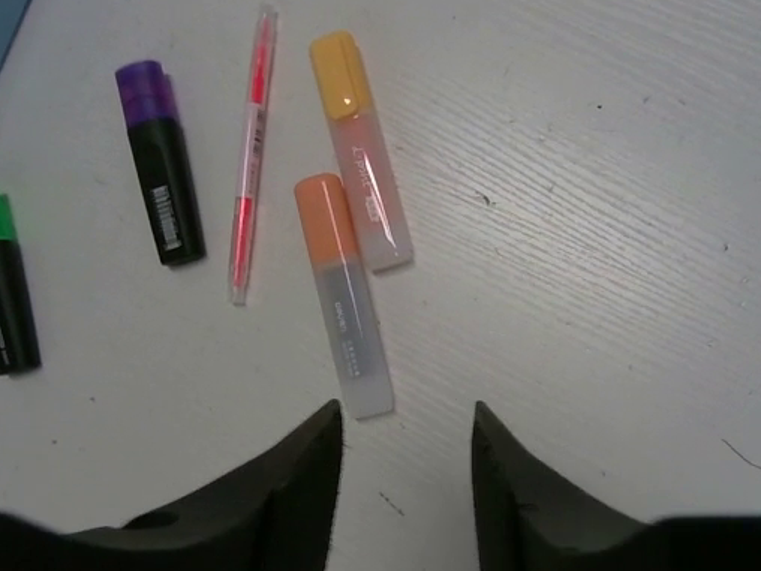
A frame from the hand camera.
Quick one: is the purple-black highlighter under 1.2 centimeters wide? Nope.
Need to know how long the purple-black highlighter is before moving on. 10.7 centimeters.
Depth-wise, the purple-black highlighter or the scratch at [733, 448]: which comes first? The scratch.
